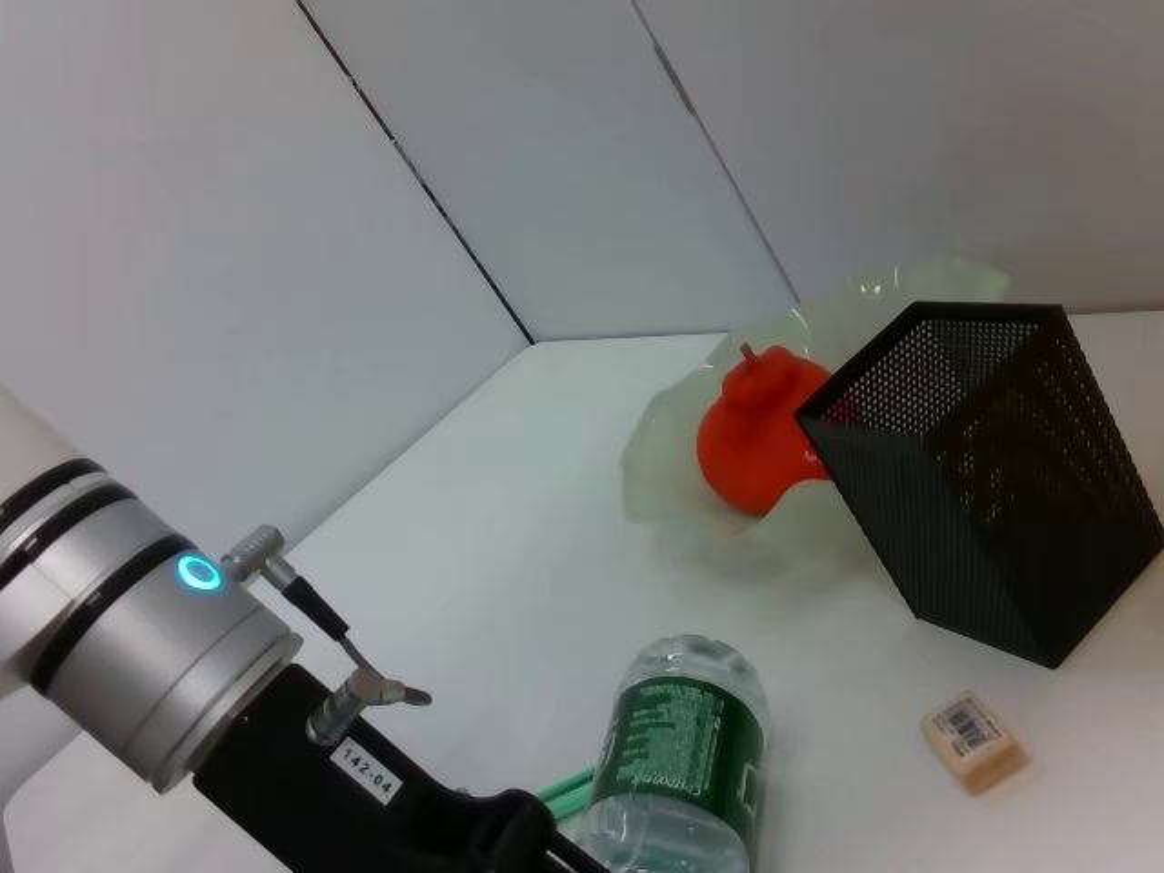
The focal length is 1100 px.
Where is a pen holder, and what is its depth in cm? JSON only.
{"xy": [968, 441], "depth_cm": 36.4}
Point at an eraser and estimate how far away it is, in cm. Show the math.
Location: (968, 735)
Endpoints: (947, 704), (1001, 779)
Size in the image = sqrt((1001 - 947)^2 + (779 - 704)^2) = 92 px
Real size ≈ 3.1 cm
Distance = focal length * real size / size in the image = 1100 * 3.1 / 92 = 37.1 cm
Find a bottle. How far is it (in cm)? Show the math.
Location: (677, 795)
Endpoints: (604, 747), (764, 767)
Size in the image = sqrt((764 - 604)^2 + (767 - 747)^2) = 161 px
Real size ≈ 5.9 cm
Distance = focal length * real size / size in the image = 1100 * 5.9 / 161 = 40.3 cm
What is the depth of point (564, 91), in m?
0.771
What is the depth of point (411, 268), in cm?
102.7
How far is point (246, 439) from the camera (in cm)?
96.6
